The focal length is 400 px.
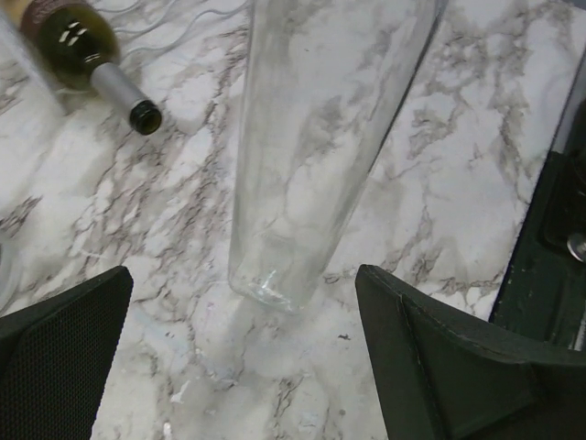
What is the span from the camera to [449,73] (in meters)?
0.450

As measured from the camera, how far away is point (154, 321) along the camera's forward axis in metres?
0.296

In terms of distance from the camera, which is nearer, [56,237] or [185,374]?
[185,374]

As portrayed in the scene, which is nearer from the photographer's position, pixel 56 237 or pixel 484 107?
pixel 56 237

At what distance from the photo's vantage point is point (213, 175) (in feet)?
1.178

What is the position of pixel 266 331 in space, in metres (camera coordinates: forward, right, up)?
(0.303, -0.020, -0.085)

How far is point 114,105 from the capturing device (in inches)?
12.73

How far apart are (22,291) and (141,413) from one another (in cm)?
13.6

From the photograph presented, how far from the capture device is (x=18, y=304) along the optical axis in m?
0.289

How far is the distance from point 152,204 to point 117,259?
0.056 m

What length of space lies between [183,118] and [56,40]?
0.412 feet

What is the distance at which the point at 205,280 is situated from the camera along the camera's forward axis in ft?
1.033

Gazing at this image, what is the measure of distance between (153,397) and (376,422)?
0.525 ft

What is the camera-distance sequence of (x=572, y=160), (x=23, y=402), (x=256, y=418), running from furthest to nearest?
(x=572, y=160) → (x=256, y=418) → (x=23, y=402)

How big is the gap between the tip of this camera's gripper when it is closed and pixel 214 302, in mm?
172

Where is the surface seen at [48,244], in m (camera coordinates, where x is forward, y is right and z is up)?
(0.313, -0.204, -0.020)

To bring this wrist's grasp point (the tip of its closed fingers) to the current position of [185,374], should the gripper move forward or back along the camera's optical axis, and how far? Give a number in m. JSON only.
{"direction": "forward", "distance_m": 0.134}

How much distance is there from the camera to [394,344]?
0.114 metres

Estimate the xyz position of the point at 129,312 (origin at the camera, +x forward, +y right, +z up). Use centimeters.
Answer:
(29.7, -12.7, -7.1)

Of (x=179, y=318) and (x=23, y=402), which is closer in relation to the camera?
(x=23, y=402)

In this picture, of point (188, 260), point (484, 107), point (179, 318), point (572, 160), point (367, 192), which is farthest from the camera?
point (484, 107)

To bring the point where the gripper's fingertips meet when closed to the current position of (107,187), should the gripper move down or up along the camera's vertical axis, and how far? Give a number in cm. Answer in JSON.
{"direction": "up", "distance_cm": 5.0}

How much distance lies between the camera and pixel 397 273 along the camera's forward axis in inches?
13.25

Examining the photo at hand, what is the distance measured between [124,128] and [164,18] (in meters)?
0.161

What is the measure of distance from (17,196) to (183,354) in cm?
20.5

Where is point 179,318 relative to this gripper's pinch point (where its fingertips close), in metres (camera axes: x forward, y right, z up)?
(0.151, -0.068, -0.055)

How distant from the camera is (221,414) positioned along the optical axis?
27.3 cm
